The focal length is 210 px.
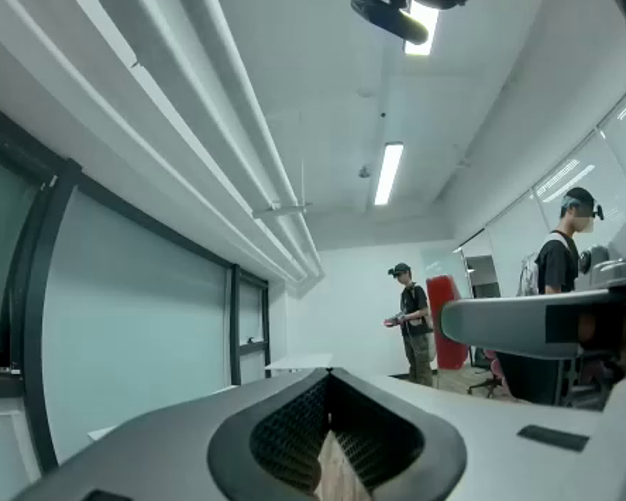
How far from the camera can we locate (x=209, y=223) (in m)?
1.345

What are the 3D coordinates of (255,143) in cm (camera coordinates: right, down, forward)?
(-28.1, -52.6, 98.8)

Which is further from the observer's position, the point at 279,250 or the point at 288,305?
the point at 288,305

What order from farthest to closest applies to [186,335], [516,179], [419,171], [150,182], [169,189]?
[419,171] > [516,179] > [186,335] > [169,189] > [150,182]

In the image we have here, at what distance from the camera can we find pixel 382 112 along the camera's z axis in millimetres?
2143

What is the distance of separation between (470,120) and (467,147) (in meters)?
0.540

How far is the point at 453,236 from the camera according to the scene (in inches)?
147.97

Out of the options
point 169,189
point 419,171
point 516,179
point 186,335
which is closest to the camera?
point 169,189

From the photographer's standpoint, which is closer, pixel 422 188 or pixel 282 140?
pixel 282 140

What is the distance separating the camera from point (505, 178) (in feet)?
7.089

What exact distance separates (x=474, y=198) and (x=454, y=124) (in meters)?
1.335

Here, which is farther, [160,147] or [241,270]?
[241,270]

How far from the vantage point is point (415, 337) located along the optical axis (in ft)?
7.184

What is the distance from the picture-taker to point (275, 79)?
5.599 ft

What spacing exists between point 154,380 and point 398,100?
127.00 inches

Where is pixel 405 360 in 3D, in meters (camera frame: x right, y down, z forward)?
(1.576, 1.881, 3.162)

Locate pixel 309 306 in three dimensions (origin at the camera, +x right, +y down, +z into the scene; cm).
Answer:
(-7.0, 100.6, 370.7)

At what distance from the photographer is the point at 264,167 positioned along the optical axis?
3.785 ft

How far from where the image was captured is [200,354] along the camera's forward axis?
1500 millimetres

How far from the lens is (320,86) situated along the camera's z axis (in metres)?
1.828

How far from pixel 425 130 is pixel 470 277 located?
2.767 m

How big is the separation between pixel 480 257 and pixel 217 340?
178.32 inches

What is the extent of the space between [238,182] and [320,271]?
2516mm
